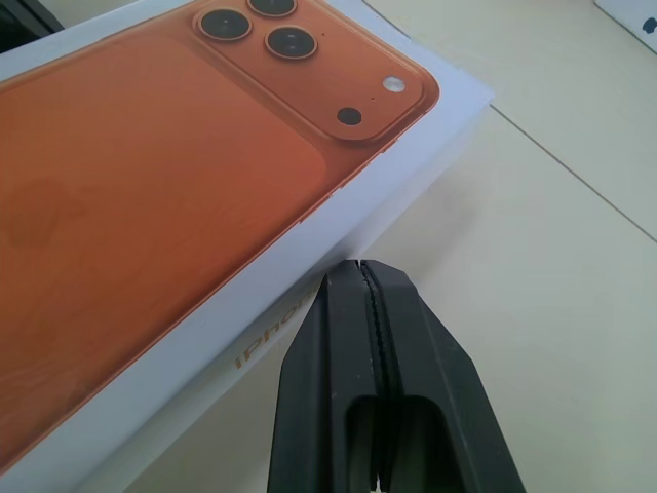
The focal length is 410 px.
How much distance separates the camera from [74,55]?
10.4 centimetres

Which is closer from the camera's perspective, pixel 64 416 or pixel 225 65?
pixel 64 416

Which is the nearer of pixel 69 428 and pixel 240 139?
pixel 69 428

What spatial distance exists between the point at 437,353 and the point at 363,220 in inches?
1.49

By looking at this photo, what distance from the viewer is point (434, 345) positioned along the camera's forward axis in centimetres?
6.5

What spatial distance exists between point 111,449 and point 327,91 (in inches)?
3.69

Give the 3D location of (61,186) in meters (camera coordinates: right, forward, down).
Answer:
(-0.057, 0.086, -0.013)

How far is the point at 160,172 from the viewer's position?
92 millimetres

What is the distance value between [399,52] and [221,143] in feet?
0.20

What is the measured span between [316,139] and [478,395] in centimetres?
6.9

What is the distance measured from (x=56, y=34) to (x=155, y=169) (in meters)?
0.05

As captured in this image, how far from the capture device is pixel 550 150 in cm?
21.0

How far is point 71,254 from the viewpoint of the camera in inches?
3.18

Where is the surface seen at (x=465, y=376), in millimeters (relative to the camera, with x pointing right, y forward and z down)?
(22, 63, 20)

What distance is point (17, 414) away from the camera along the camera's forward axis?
0.07 metres

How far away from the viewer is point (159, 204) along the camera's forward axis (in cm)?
8.8

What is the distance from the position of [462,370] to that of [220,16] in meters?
0.11

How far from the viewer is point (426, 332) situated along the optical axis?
0.220ft

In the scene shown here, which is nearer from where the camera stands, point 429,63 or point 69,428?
point 69,428

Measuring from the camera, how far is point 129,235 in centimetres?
8.4

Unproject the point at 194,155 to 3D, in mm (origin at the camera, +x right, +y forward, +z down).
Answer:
(-30, 95, -21)
